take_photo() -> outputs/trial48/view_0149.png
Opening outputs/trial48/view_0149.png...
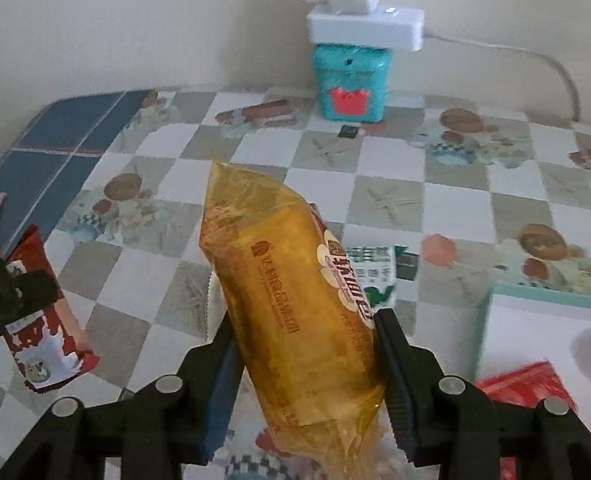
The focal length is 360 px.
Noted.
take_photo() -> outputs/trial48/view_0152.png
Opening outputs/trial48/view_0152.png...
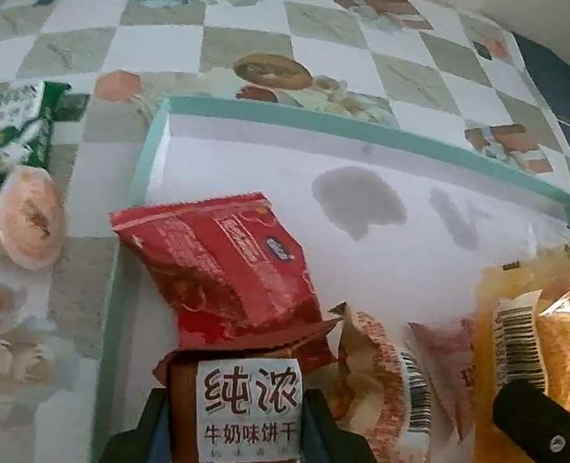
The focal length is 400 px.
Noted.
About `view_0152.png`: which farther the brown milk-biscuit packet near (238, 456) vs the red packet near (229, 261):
the red packet
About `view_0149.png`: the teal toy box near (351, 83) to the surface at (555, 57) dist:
0.26 metres
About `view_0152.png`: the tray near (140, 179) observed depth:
0.18 metres
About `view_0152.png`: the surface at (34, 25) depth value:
0.25 metres
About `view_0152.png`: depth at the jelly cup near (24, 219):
0.15 metres
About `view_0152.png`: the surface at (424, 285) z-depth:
0.21 metres
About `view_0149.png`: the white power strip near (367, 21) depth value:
0.29 metres
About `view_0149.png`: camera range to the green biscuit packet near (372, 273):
0.25 metres
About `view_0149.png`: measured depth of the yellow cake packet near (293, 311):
0.10 metres
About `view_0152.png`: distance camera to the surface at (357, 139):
0.22 metres
